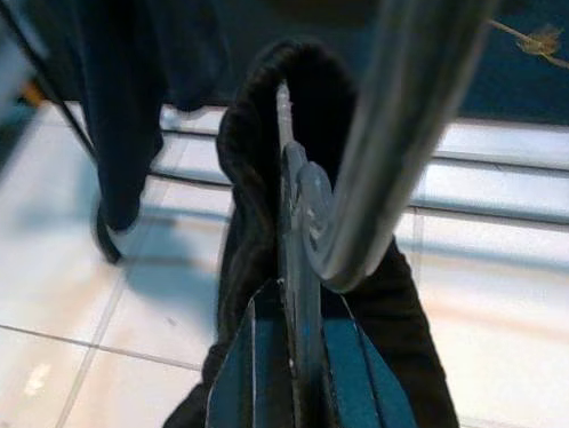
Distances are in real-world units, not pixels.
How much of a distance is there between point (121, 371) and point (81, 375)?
0.074 metres

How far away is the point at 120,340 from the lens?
836 mm

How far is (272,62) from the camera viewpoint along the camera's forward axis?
0.451 ft

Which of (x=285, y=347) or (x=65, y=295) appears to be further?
(x=65, y=295)

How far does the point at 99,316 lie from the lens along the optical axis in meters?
0.866

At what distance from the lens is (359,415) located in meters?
0.067

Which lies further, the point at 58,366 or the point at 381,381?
the point at 58,366

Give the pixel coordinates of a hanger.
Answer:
(291, 206)

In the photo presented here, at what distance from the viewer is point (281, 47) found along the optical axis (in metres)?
0.139

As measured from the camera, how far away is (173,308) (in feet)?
2.822

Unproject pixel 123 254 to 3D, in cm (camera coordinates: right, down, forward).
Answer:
(-33.2, 8.4, 93.8)

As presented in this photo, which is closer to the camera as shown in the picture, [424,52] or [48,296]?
[424,52]

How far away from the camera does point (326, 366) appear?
7.4 cm

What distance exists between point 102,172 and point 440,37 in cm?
61.2

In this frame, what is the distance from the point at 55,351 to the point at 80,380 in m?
0.082

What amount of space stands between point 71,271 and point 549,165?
3.146 feet

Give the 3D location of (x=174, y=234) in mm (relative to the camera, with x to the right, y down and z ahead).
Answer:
(-230, 42, 951)

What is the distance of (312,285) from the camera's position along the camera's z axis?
79 millimetres
